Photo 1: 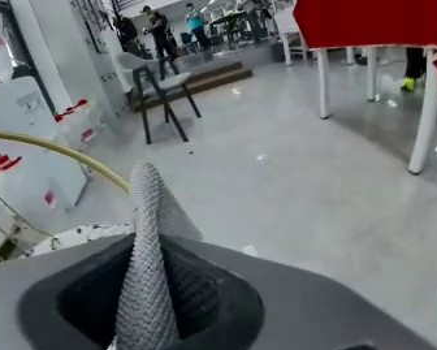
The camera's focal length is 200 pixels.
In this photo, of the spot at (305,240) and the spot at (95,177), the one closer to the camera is the spot at (305,240).
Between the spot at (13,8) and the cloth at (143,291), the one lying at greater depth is the spot at (13,8).
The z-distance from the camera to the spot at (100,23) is 1855 mm.
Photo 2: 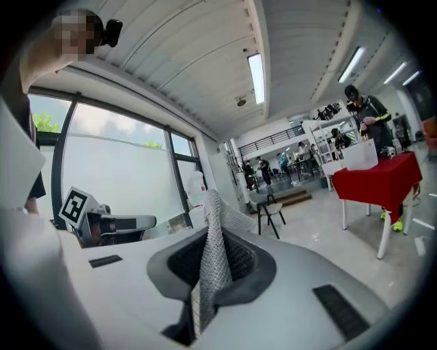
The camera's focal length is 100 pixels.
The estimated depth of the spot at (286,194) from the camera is 2764 mm.
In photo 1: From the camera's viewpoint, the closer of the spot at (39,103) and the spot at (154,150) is the spot at (39,103).
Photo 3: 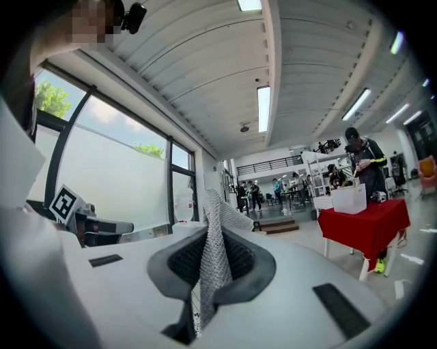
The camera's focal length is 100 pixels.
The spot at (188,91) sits 1416 mm from the camera.
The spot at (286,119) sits 2215 mm from the camera.
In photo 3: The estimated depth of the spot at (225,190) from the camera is 2739 mm.
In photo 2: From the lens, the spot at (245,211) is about 2721 mm away.
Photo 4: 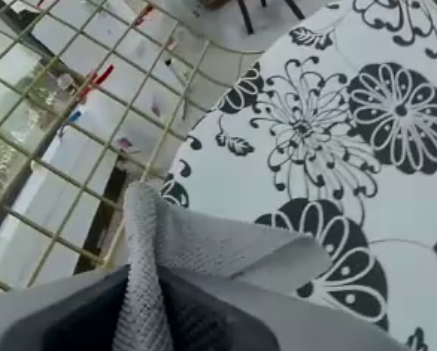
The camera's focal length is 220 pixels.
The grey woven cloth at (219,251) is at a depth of 125 mm.
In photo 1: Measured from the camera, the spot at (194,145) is 1385 mm away.
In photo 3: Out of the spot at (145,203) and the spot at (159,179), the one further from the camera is the spot at (159,179).
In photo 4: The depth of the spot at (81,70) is 846 mm.
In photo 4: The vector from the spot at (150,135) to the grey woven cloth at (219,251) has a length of 841 mm.
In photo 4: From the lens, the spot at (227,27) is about 1624 mm away.
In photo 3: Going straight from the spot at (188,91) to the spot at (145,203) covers 1959 mm.
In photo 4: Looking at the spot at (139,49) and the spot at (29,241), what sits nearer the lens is the spot at (29,241).
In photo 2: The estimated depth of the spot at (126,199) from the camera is 1017 mm.
